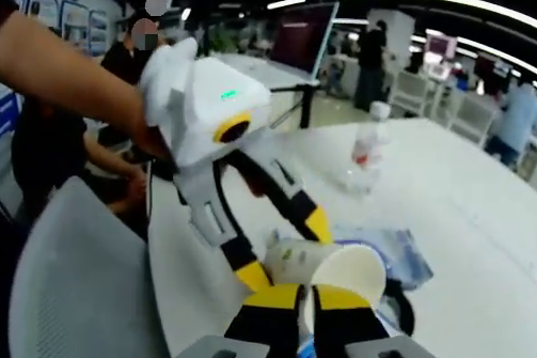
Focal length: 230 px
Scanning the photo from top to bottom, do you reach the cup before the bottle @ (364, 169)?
no
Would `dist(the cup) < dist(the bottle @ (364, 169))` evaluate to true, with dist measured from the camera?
yes
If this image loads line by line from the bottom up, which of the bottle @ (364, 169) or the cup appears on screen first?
the cup
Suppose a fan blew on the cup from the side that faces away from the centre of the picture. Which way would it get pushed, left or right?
left
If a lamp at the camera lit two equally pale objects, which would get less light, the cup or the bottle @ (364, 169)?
the bottle
